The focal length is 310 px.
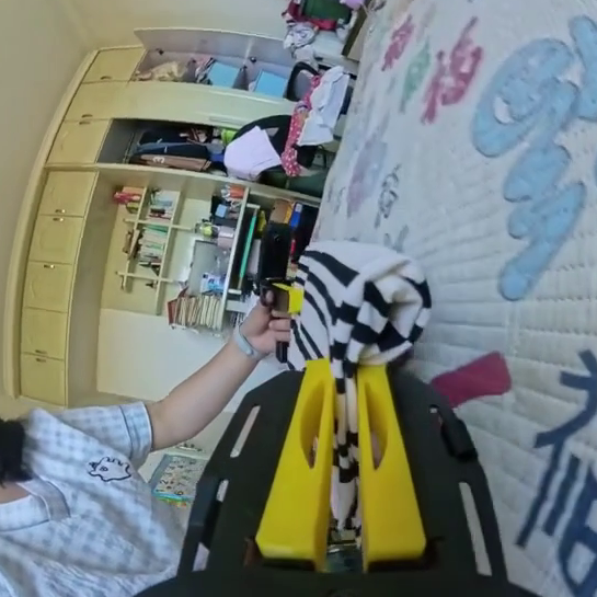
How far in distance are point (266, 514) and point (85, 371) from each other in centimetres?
287.4

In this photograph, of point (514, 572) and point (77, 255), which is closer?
point (514, 572)

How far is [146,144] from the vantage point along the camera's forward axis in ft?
6.728

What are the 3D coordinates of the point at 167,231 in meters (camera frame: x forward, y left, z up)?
(2.397, 1.050, 0.560)

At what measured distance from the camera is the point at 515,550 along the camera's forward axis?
6.3 centimetres

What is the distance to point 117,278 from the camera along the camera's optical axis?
7.951ft

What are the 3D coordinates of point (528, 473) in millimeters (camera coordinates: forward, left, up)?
(73, -77, -56)

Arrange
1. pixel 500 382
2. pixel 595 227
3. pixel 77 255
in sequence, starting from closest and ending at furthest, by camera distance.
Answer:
1. pixel 595 227
2. pixel 500 382
3. pixel 77 255

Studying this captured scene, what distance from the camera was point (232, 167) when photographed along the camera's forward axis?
1564mm

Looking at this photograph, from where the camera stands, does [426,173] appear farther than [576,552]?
Yes

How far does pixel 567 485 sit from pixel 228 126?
2403 mm

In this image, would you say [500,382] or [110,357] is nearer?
[500,382]

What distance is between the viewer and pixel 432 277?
0.175 meters

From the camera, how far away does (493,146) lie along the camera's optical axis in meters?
0.135

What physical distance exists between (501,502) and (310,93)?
1.679 metres

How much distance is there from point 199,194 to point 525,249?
253.6 centimetres

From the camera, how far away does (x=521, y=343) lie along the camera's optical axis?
9.5cm

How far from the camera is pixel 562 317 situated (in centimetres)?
7.9

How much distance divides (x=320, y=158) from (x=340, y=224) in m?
1.004

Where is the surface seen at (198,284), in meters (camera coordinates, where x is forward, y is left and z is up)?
(2.391, 0.777, 0.130)

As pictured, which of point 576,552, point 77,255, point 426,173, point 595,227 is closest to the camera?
point 576,552

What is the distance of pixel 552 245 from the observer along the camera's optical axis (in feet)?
0.291

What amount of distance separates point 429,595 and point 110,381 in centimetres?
302.8
